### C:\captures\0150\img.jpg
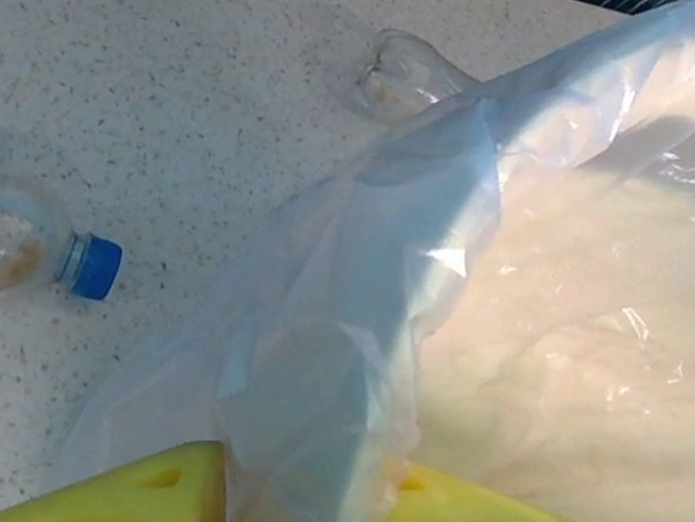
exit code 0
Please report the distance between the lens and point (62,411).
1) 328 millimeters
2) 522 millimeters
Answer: 1)
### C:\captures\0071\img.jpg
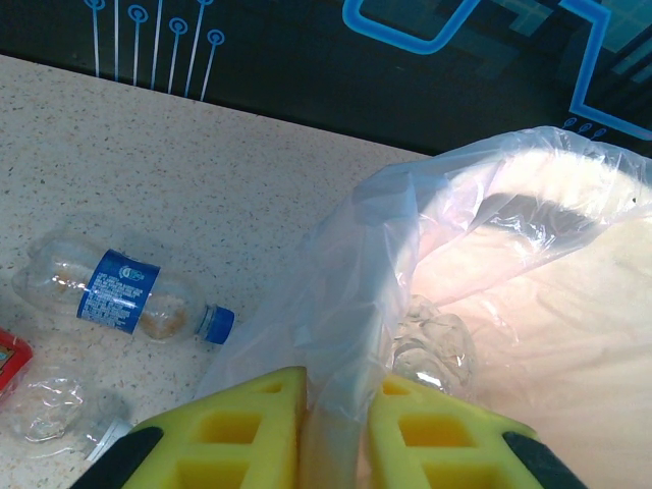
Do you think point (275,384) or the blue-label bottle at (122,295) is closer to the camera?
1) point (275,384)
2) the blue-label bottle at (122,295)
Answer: 1)
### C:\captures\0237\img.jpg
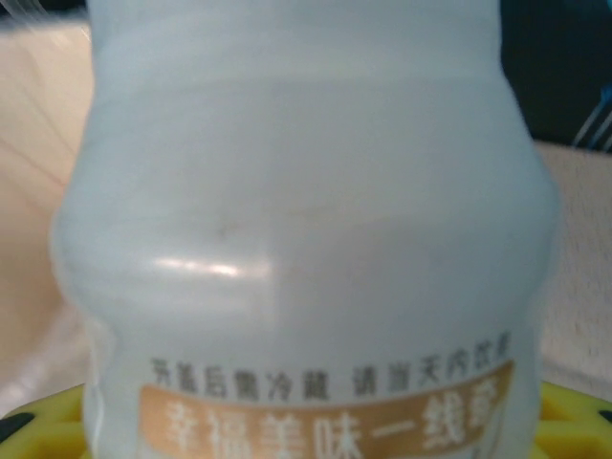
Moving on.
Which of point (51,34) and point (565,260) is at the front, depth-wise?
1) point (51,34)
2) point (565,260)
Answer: 1)
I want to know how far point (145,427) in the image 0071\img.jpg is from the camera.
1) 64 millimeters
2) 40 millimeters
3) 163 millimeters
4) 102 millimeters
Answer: 1)
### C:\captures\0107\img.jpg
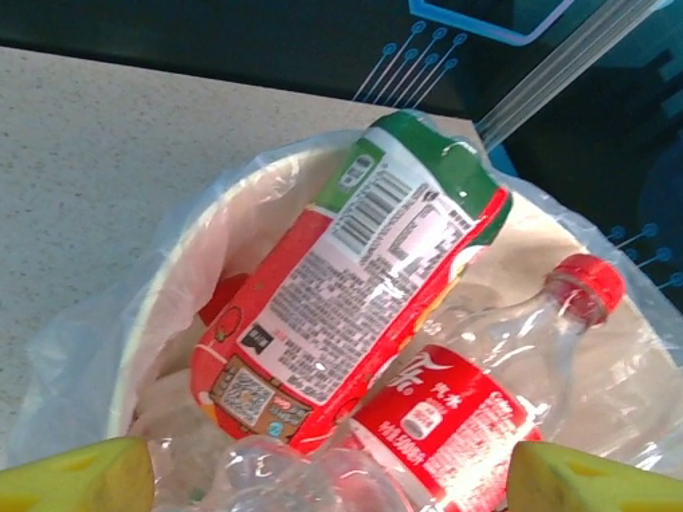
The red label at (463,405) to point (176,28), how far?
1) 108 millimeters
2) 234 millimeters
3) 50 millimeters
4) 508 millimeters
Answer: 4)
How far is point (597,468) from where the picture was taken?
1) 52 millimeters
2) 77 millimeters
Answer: 2)
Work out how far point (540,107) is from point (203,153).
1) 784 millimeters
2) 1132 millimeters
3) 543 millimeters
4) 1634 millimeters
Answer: 3)
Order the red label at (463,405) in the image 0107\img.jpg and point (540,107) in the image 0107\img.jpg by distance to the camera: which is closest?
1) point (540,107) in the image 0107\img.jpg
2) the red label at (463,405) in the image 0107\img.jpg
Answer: 2)
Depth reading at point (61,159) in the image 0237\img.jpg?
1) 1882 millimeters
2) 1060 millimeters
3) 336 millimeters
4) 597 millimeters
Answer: 3)
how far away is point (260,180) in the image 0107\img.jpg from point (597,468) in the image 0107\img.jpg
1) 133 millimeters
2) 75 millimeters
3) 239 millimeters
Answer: 1)
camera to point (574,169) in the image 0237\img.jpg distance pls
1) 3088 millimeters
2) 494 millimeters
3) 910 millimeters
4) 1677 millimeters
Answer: 2)
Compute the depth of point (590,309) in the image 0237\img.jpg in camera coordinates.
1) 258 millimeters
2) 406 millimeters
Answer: 2)
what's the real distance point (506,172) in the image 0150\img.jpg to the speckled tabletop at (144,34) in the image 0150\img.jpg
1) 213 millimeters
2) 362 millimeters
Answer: 2)
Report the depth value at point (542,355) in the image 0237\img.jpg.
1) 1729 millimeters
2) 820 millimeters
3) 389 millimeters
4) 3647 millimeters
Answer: 3)
